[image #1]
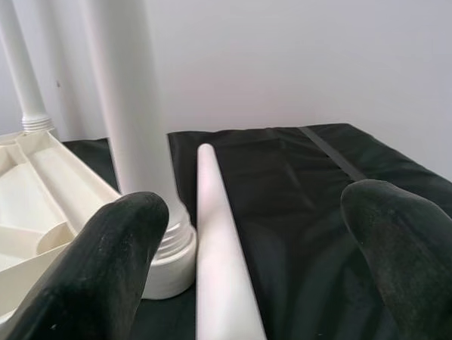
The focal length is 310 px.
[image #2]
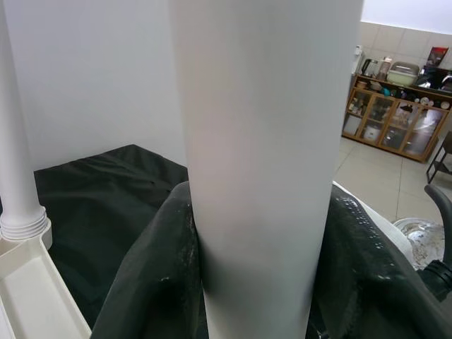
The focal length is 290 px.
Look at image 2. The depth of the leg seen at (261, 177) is 5.5 cm.
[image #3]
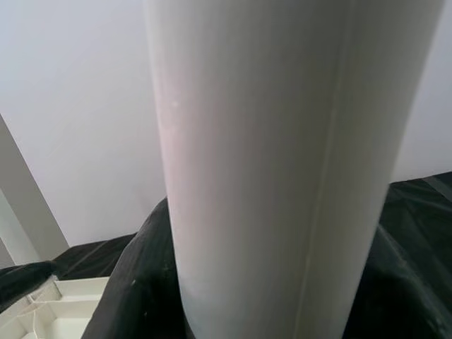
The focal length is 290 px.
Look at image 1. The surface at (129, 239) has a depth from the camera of 7.1 cm.
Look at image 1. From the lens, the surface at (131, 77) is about 18.1 cm away.
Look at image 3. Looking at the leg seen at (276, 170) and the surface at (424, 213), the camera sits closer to the leg seen at (276, 170).
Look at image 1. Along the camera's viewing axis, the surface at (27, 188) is 38.4 cm out.
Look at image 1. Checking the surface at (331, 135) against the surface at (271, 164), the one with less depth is the surface at (271, 164).
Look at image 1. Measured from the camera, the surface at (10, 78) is 59.4 cm away.
